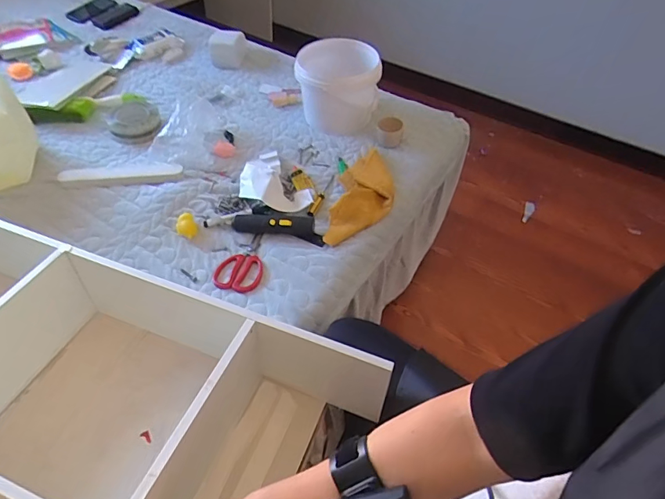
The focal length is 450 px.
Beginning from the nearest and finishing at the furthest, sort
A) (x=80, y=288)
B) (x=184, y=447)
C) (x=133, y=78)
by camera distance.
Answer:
(x=184, y=447)
(x=80, y=288)
(x=133, y=78)

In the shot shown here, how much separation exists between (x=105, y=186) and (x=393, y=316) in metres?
0.799

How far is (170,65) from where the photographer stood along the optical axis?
1322mm

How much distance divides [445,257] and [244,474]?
3.124 ft

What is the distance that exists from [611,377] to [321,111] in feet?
3.162

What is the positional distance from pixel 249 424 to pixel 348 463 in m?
0.311

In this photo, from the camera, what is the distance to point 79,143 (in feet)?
3.463

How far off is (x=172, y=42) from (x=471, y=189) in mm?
1120

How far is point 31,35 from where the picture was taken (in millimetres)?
1311

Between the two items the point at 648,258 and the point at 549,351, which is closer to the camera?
the point at 549,351

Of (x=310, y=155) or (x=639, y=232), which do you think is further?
(x=639, y=232)

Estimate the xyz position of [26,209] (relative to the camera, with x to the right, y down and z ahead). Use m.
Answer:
(-0.593, -0.078, 0.873)

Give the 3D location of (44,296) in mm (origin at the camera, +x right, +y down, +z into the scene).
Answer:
(-414, 68, 649)

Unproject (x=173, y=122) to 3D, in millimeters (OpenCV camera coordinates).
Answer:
(-358, -287, 1014)

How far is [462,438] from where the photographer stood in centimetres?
34.5

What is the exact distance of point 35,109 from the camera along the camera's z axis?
1035 mm

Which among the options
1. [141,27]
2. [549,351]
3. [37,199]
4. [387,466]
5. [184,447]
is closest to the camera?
[549,351]

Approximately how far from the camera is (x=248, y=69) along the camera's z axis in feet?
4.331

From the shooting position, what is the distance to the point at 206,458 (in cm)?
61.1

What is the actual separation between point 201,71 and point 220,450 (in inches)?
41.58

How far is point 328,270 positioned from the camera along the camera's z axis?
2.686ft

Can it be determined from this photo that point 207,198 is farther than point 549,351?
Yes

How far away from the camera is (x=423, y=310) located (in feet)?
4.428
